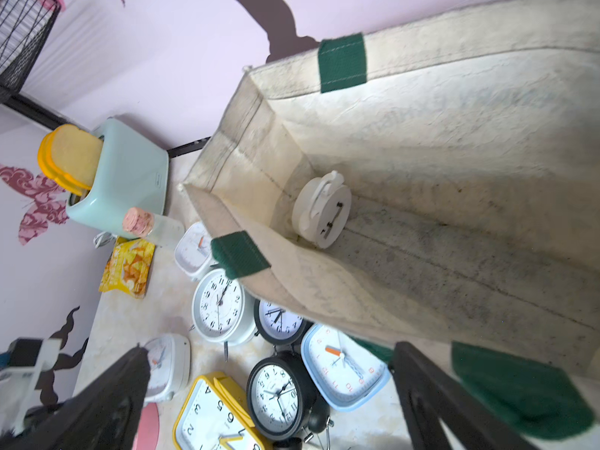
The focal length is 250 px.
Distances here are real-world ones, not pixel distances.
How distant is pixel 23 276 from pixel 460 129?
83.7 cm

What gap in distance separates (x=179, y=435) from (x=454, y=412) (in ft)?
1.453

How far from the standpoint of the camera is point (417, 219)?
35.9 centimetres

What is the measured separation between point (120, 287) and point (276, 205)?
17.35 inches

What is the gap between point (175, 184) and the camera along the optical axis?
607 mm

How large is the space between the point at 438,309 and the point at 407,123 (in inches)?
8.27

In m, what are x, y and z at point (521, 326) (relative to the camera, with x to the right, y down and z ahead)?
(0.223, 0.096, 0.291)

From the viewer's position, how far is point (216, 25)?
0.382 m

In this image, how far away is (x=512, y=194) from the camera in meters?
0.271

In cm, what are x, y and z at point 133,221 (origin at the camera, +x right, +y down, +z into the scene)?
(-31.5, -0.6, 44.1)

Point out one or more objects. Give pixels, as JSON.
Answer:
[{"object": "green handle strap", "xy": [520, 393]}]

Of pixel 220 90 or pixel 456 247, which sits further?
pixel 220 90

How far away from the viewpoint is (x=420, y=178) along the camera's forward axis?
30.7cm

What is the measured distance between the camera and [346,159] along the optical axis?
1.054 feet

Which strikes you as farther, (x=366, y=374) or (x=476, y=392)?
(x=366, y=374)

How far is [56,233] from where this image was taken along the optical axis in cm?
56.5

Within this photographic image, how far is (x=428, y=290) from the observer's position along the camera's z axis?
13.09 inches

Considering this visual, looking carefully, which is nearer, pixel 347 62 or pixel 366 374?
pixel 347 62
